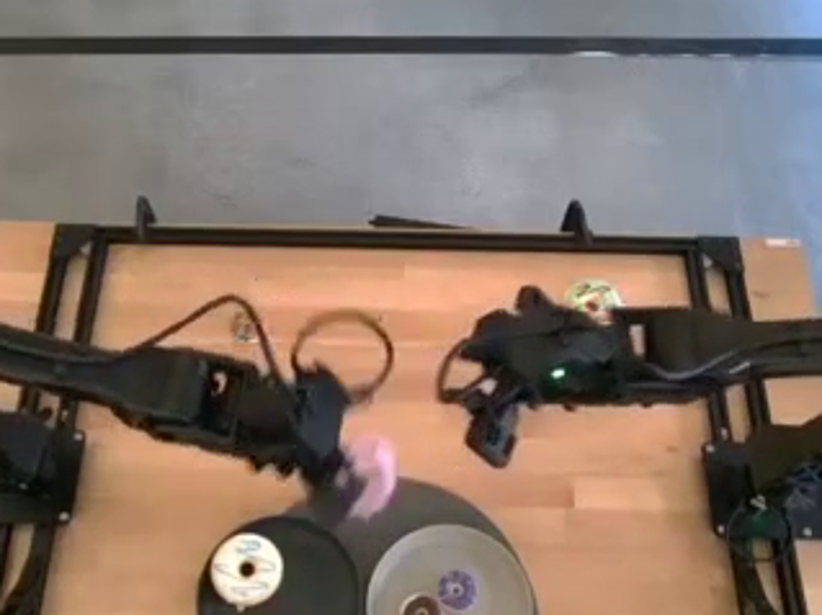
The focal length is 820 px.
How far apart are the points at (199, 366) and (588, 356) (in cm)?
32.3
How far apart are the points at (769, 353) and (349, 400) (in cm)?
36.7
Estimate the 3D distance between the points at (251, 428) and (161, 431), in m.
0.07
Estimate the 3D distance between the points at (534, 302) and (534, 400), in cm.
10.0
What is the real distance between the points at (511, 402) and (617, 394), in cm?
10.9
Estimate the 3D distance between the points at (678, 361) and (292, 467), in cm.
36.7
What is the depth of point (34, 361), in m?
0.66
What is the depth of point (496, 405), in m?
0.79
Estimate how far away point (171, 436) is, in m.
0.68
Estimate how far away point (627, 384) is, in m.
0.67
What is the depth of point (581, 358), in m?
0.66
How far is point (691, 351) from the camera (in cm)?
66.6
